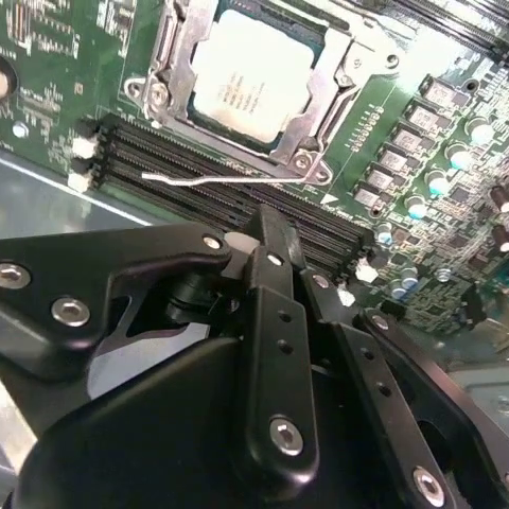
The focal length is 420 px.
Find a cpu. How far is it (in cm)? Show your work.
Location: (249, 75)
Endpoints: (202, 53), (303, 104)
Size in the image = sqrt((303 - 202)^2 + (104 - 53)^2) = 113 px
True size: about 4.6 cm
Depth = focal length * true size / size in the image = 420 * 4.6 / 113 = 17.1 cm
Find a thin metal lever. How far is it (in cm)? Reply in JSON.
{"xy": [223, 177], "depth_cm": 20.8}
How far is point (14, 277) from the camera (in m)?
0.071
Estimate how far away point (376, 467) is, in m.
0.069
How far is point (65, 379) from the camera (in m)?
0.070
